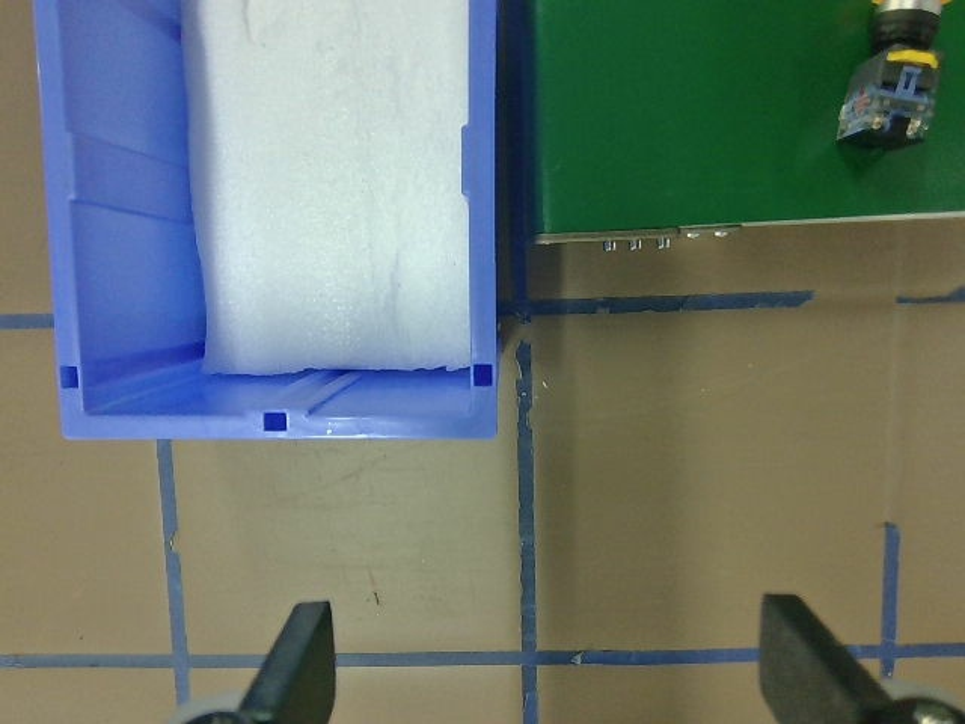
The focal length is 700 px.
Is the tool tip left of the blue bin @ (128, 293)? Answer yes or no.
No
Distance the end effector must still advance to draw even with the blue bin? Reply in plain English.
About 20.7 cm.
How far vertically does the blue bin sit from the gripper's forward line, in the gripper's own frame? Reply in plain English.
Nudge it 7.1 cm up.
